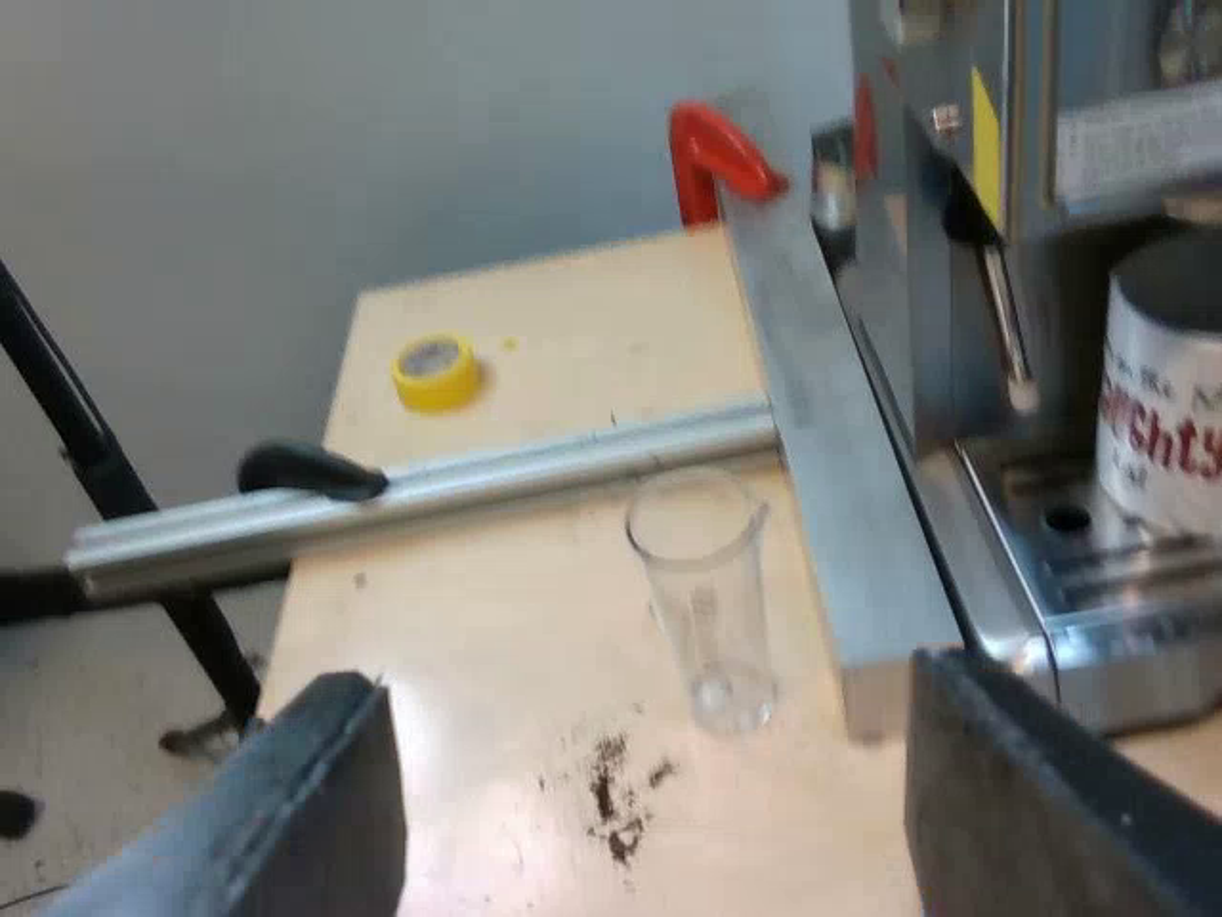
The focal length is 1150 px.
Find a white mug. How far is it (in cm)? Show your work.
Pixel: (1169, 411)
Edge pixels: (1158, 241), (1158, 533)
Apparent size = 533 − 241 = 292 px
Actual size ≈ 11.9 cm
Distance from the camera = focal length × actual size ÷ apparent size = 1150 × 11.9 ÷ 292 = 46.9 cm
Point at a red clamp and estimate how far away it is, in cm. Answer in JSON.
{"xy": [716, 159], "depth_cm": 80.3}
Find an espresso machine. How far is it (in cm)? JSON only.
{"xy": [917, 232], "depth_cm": 48.0}
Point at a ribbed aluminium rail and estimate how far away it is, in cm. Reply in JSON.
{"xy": [440, 490], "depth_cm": 64.5}
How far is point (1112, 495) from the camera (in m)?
0.498
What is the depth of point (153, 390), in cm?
117.9
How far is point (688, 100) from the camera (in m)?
0.907
